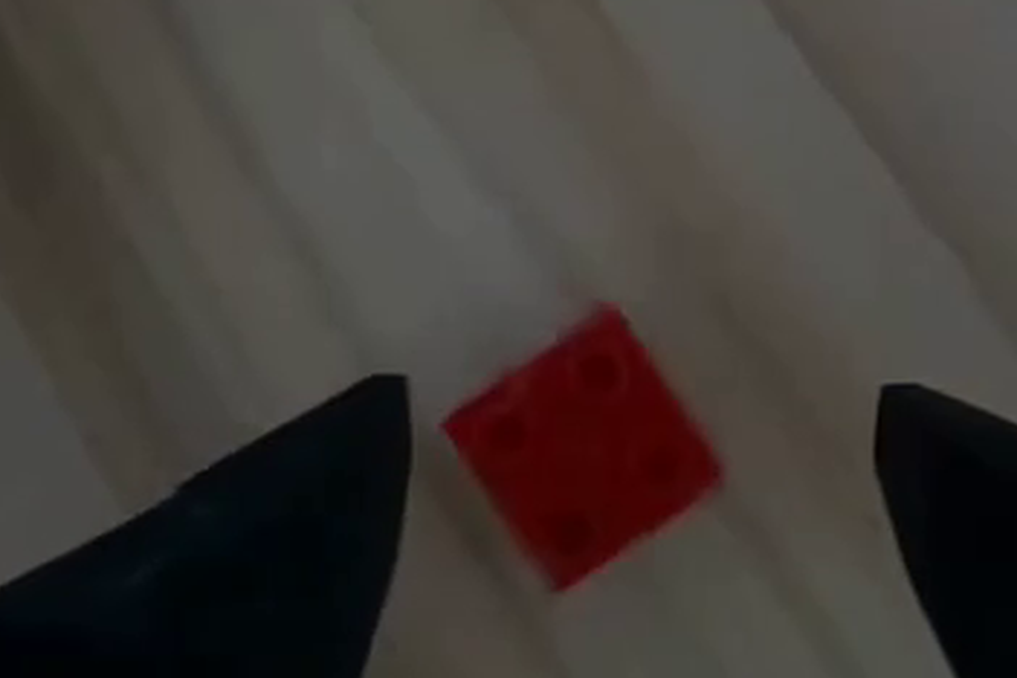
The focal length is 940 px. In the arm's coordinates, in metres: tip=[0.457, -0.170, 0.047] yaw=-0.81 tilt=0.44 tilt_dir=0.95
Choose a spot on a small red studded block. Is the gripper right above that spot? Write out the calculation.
Small red studded block: at (578, 444)
Spot straight below the gripper: (652, 391)
Gap right in the image ≈ -0.012 m
Gap up in the image ≈ -0.008 m
Image right, in the arm's axes = (cos(yaw), sin(yaw)) = (cos(-0.81), sin(-0.81)) = (0.689, -0.724)
Image up, in the arm's axes = (-sin(yaw), cos(yaw)) = (0.724, 0.689)
Move = gap right × image right + gap up × image up = -0.012 × (0.689, -0.724) + (-0.008) × (0.724, 0.689) = (-0.014, 0.003) m
New position = tip + move = (0.457, -0.170) + (-0.014, 0.003) = (0.443, -0.167) m
Distance to move = √((-0.014)² + 0.003²) = 0.014 m
Lined up (within 0.02 m)? 0.014 < 0.02, so yes
